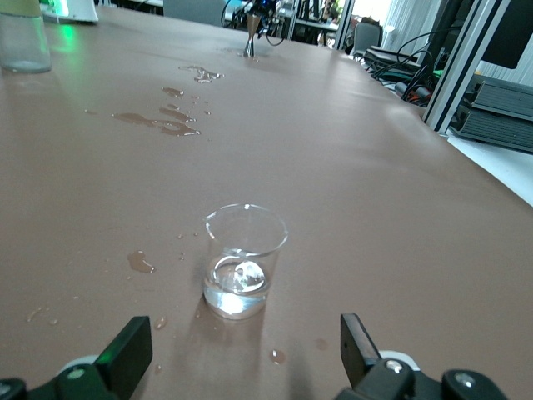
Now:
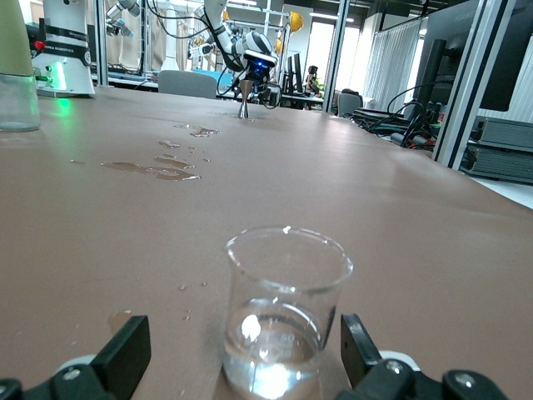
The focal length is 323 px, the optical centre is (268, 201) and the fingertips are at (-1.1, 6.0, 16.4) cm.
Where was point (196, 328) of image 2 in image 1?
[188, 266]
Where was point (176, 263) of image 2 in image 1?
[176, 216]
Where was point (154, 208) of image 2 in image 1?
[159, 165]
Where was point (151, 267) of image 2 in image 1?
[157, 218]
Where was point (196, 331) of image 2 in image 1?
[188, 268]
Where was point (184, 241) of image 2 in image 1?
[182, 197]
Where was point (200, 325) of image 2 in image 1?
[191, 264]
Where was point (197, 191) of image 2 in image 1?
[196, 148]
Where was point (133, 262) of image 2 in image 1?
[143, 213]
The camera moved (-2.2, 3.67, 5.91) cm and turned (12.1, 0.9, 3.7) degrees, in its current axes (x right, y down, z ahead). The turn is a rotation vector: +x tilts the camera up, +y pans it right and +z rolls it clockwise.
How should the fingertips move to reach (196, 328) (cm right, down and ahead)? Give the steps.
In image 1: (188, 266)
Lens distortion: small
Without the rotation = (188, 266) rotated by (-12.1, -0.9, -3.7) degrees = (184, 347)
Shift in y = 347 - 328 = 19 px
Pixels from centre = 347 - 201 = 146 px
Depth = (focal length * move down - pixels from centre * move ahead) / shift = (323 * 3.67 - 146 * 5.91) / 19 = (1185.41 - 862.86) / 19 = 322.55 / 19 = 17.0 cm
Right of the camera = (x - centre x) * depth / focal length = (196 - 268) * 17.0 / 323 = -3.8 cm
Down from the camera = (y - centre y) * depth / focal length = (328 - 201) * 17.0 / 323 = 6.7 cm
Offset = (right, down, depth) - fingertips = (-3.8, 6.7, 17.0) - (-1.1, 6.0, 16.4) = (-2.7, 0.7, 0.6) cm
Would closing now pinch that exact spot? maybe
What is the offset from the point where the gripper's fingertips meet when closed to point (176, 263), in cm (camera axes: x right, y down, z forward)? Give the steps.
In image 1: (176, 216)
Lens distortion: small
Without the rotation = (176, 216) rotated by (-12.1, -0.9, -3.7) degrees = (171, 293)
Shift in y = 293 - 263 = 30 px
Pixels from centre = 293 - 201 = 92 px
Depth = (focal length * move down - pixels from centre * move ahead) / shift = (323 * 3.67 - 92 * 5.91) / 30 = (1185.41 - 543.72) / 30 = 641.69 / 30 = 21.4 cm
Right of the camera = (x - centre x) * depth / focal length = (176 - 268) * 21.4 / 323 = -6.1 cm
Down from the camera = (y - centre y) * depth / focal length = (263 - 201) * 21.4 / 323 = 4.1 cm
Offset = (right, down, depth) - fingertips = (-6.1, 4.1, 21.4) - (-1.1, 6.0, 16.4) = (-5.0, -1.9, 5.0) cm
Would closing now pinch that exact spot? no
